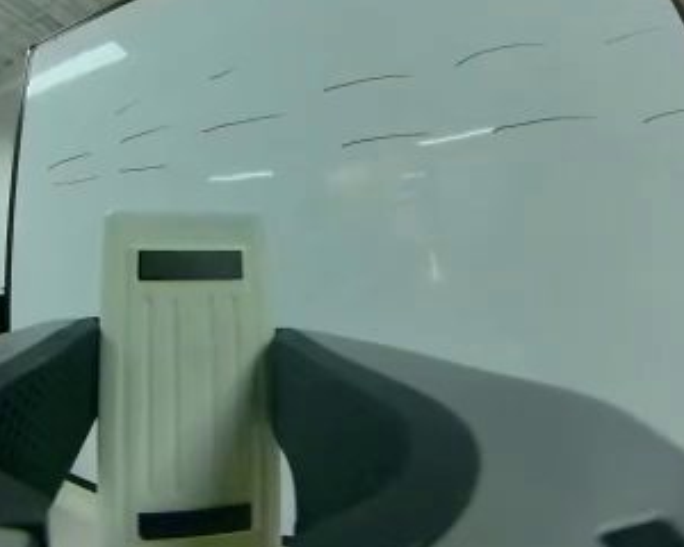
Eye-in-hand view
Prompt: Of the spot at (502, 71) and the spot at (311, 445), which one is farther from the camera? Reply in plain English.
Response: The farther one is the spot at (502, 71).

Prompt: Find the distance between the spot at (256, 384) and the camera. Measure in centimetres. Reply in plain English.
Response: About 10.1 centimetres.

Prompt: the depth at the spot at (411, 267)? Measure in centimetres. Reply in plain English.
Response: It's about 42.0 centimetres away.

Prompt: Along the viewing direction, how far away is the spot at (7, 62)? Measure in centimetres. Reply in plain English.
Response: The spot at (7, 62) sits about 146.5 centimetres away.

Prompt: From this vantage point, how far off is the spot at (495, 197)? Measure in centimetres. Reply in plain English.
Response: Depth: 40.2 centimetres.

Prompt: How far does the spot at (133, 399) lie from the point of view of this shot? Measure in centimetres. Reply in plain English.
Response: Looks like 8.5 centimetres.

